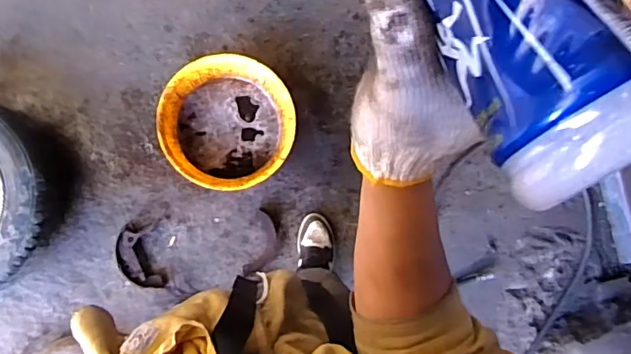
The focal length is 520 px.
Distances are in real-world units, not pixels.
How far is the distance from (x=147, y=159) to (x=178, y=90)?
0.220m

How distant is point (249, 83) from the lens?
1.457m

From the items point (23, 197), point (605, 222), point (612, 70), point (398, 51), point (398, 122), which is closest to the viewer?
point (612, 70)

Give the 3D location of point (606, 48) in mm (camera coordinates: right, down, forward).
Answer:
(86, -38, 153)

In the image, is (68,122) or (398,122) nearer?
(398,122)

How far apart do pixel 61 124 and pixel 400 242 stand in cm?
135.3

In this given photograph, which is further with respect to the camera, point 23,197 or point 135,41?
point 135,41

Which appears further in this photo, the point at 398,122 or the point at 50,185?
the point at 50,185

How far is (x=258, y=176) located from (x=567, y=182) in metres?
1.252

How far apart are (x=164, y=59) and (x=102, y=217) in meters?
0.480

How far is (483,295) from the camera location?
1525 mm

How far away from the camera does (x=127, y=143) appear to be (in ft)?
4.733

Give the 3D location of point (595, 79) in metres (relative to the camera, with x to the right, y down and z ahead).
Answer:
(0.084, -0.029, 0.155)

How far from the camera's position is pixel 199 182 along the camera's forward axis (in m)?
1.360

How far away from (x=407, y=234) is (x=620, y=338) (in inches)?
57.28

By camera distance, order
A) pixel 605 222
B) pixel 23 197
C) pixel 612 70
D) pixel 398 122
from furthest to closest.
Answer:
pixel 605 222 > pixel 23 197 > pixel 398 122 > pixel 612 70

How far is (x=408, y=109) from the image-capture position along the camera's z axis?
0.745 feet

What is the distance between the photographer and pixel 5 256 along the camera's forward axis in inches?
48.50

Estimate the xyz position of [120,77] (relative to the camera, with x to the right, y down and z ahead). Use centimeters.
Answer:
(-55.1, -28.0, 145.5)

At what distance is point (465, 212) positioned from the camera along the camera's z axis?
1.541 meters

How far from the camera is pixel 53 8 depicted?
145.9 centimetres

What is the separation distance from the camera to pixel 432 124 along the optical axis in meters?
0.235

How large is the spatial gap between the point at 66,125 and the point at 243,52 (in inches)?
21.04
